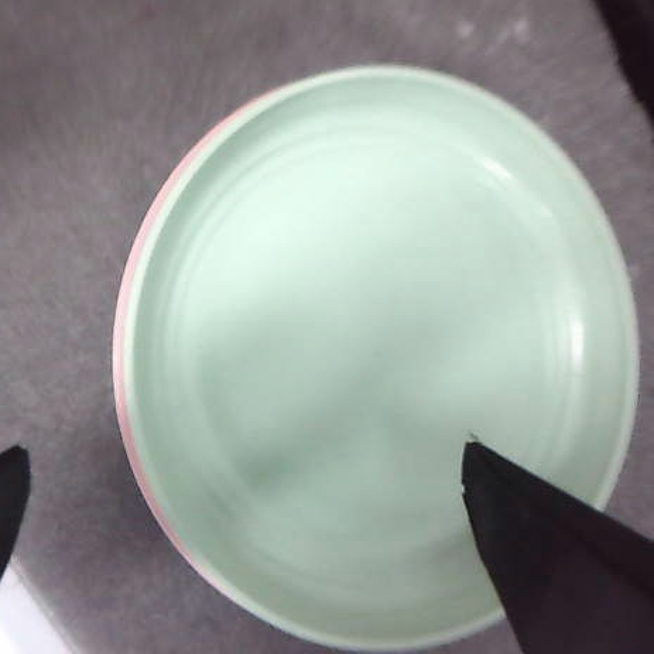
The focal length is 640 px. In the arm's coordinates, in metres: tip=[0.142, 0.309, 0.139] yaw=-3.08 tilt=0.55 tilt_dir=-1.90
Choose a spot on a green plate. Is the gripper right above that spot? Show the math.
Green plate: pixel (375, 278)
Spot straight below the gripper: (180, 435)
Error right in the picture ≈ 0.076 m
Error up in the picture ≈ 0.060 m
Picture right, in the arm's axes = (cos(yaw), sin(yaw)) = (cos(-3.08), sin(-3.08)) = (-0.998, -0.062)
Picture up, in the arm's axes = (-sin(yaw), cos(yaw)) = (0.062, -0.998)
Move = error right × picture right + error up × picture up = 0.076 × (-0.998, -0.062) + 0.060 × (0.062, -0.998) = (-0.072, -0.065) m
New position = tip + move = (0.142, 0.309) + (-0.072, -0.065) = (0.070, 0.244) m
Length of the move = √((-0.072)² + (-0.065)²) = 0.097 m
Lined up (within 0.02 m)? 0.097 ≥ 0.02, so no
